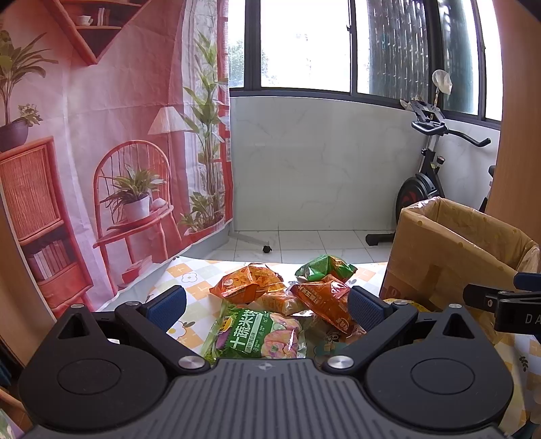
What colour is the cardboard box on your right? Brown.
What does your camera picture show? It shows a black gripper in front of a patterned surface with several colourful packets and a cardboard box, in a room with windows.
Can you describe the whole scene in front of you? Several shiny packets lie in a group on a patterned surface, with an open cardboard box to the right and my black gripper in the foreground. Behind them, a pink backdrop printed with plants and furniture stands on the left, and an exercise bike stands on the right. Windows run along the top of the back wall.
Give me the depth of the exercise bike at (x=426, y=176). 130 cm.
